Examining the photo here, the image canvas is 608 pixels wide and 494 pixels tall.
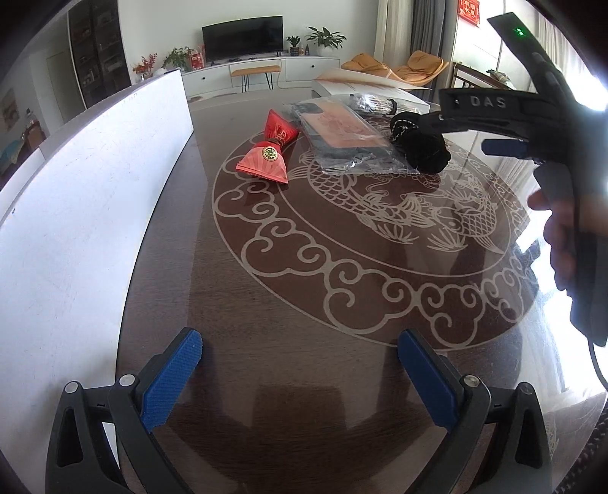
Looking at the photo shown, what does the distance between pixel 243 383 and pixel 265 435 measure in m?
0.029

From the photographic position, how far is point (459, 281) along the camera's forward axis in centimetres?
13.4

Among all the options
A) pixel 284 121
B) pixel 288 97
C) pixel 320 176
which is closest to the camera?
pixel 320 176

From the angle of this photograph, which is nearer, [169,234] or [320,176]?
[169,234]

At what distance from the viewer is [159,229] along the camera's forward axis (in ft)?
0.538

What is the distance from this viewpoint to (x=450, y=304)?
4.92 inches

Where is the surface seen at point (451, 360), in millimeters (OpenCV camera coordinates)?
(88, 55, 105)

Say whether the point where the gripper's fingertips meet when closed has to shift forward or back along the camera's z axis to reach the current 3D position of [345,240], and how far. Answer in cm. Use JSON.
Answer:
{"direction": "forward", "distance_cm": 2.4}

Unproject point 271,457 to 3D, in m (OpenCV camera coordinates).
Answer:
(-0.012, 0.091, 0.082)

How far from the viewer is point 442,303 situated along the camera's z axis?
0.126 m

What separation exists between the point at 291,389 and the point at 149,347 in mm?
85

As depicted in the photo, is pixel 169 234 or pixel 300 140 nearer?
pixel 169 234

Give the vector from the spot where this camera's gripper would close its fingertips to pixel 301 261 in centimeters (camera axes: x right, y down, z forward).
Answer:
(0.2, -3.6, 1.4)

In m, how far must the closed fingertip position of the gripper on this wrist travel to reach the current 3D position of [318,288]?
0.024

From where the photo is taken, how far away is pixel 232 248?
151 millimetres

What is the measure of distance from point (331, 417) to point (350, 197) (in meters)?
0.156

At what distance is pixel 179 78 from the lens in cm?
19.0

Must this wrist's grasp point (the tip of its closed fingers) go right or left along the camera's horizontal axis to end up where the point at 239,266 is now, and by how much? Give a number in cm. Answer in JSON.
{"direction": "left", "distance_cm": 3.6}

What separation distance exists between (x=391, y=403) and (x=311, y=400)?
0.041 metres

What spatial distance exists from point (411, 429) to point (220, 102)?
52.7 cm

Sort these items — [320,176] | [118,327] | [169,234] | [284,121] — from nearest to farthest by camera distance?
1. [118,327]
2. [169,234]
3. [320,176]
4. [284,121]

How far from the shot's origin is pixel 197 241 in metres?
0.156

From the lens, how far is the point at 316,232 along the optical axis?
0.519 feet

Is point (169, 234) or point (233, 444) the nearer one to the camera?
point (233, 444)

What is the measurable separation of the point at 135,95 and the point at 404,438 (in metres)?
0.296

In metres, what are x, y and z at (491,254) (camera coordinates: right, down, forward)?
(0.164, -0.007, 0.147)

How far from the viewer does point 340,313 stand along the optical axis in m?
0.125
